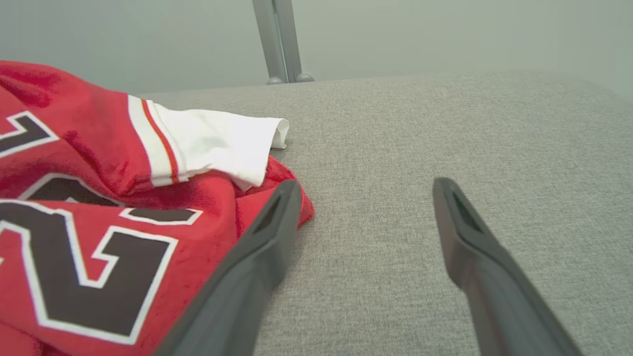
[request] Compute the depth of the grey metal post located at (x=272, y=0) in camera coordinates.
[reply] 0.624 m
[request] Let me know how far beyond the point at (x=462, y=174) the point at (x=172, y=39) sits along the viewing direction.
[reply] 0.431 m
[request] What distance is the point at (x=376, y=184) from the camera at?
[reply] 0.236 m
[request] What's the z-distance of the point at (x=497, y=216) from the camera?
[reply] 0.205 m
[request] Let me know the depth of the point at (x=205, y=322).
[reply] 0.068 m
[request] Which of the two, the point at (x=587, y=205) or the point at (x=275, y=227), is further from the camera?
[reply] the point at (x=587, y=205)
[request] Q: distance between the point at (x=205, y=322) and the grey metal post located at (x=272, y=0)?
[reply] 0.666 m
